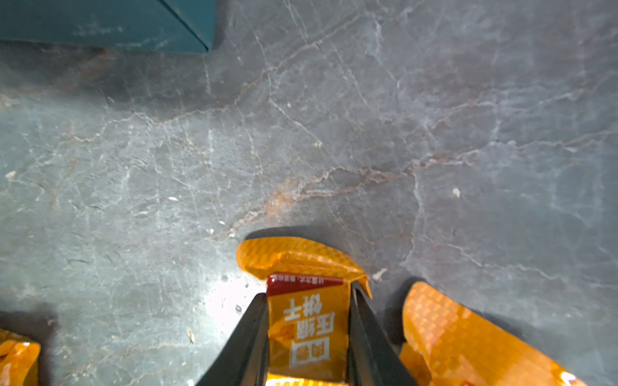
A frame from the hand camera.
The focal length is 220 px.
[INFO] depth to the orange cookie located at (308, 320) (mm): 79
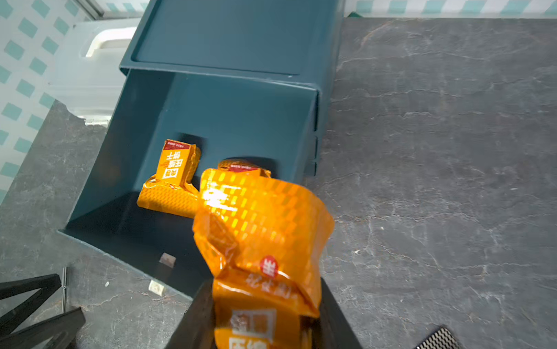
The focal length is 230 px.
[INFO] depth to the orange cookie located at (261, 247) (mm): 71
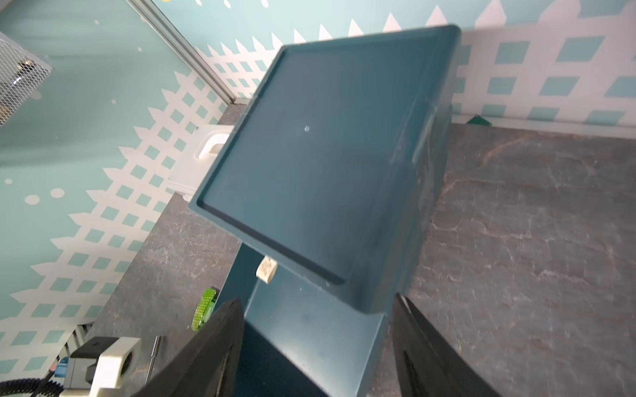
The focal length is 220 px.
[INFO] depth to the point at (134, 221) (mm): 637
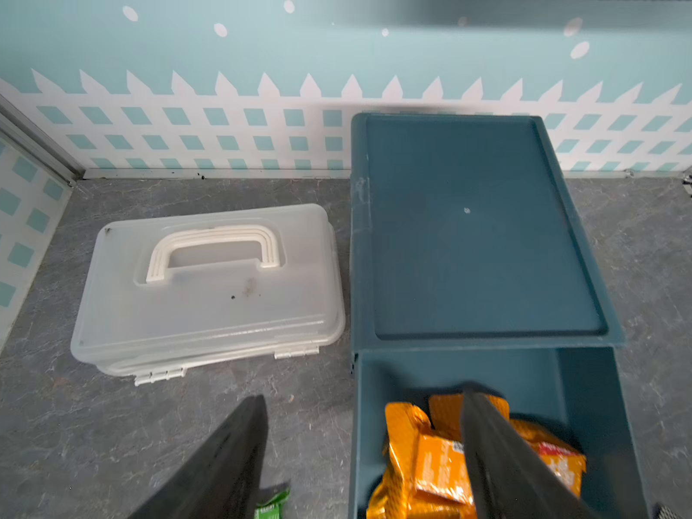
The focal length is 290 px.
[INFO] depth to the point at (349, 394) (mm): 384
